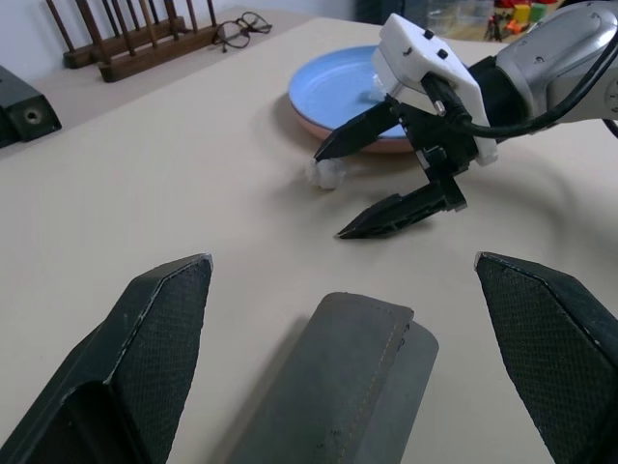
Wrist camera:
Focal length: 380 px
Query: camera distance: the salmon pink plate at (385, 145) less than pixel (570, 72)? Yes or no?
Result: No.
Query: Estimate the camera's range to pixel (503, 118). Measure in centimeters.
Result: Maybe 23.9 cm.
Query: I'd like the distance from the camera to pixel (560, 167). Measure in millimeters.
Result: Somewhere near 318 mm.
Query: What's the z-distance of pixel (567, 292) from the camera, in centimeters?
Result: I'd say 7.1 cm.
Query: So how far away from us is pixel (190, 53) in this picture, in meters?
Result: Pixel (190, 53) sits about 0.578 m away.
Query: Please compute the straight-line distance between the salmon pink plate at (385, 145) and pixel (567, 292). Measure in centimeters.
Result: 26.5 cm
